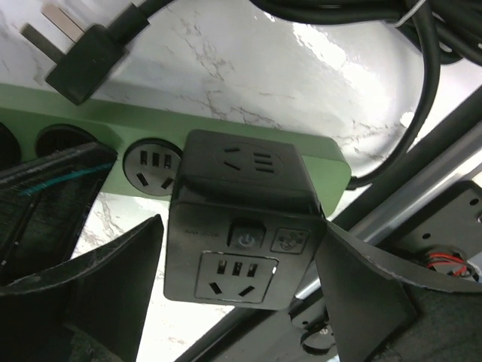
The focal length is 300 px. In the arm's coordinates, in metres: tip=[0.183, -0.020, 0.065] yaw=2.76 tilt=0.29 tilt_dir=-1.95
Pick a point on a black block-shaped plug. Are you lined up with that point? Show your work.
Black block-shaped plug: at (239, 219)
Where the gripper would land: (235, 222)
Gap right in the image ~ 0.001 m
Gap up in the image ~ 0.029 m
Image right, in the arm's axes = (cos(yaw), sin(yaw)) = (cos(2.76), sin(2.76)) = (-0.928, 0.372)
Image up, in the arm's axes = (-sin(yaw), cos(yaw)) = (-0.372, -0.928)
Move = gap right * image right + gap up * image up = 0.001 * (-0.928, 0.372) + 0.029 * (-0.372, -0.928) = (-0.012, -0.027) m
Goal = tip + move = (0.183, -0.020) + (-0.012, -0.027) = (0.171, -0.047) m
Distance to move = sqrt((-0.012)**2 + (-0.027)**2) = 0.030 m
Lined up (within 0.02 m)? 0.030 >= 0.02, so no
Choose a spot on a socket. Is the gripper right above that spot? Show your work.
Socket: at (98, 121)
Where the gripper would land: (235, 222)
Gap right in the image ~ -0.069 m
Gap up in the image ~ 0.043 m
Image right, in the arm's axes = (cos(yaw), sin(yaw)) = (cos(2.76), sin(2.76)) = (-0.928, 0.372)
Image up, in the arm's axes = (-sin(yaw), cos(yaw)) = (-0.372, -0.928)
Move = gap right * image right + gap up * image up = -0.069 * (-0.928, 0.372) + 0.043 * (-0.372, -0.928) = (0.048, -0.066) m
Goal = tip + move = (0.183, -0.020) + (0.048, -0.066) = (0.231, -0.086) m
Distance to move = sqrt(0.048**2 + (-0.066)**2) = 0.082 m
Lined up (within 0.02 m)? 0.082 >= 0.02, so no
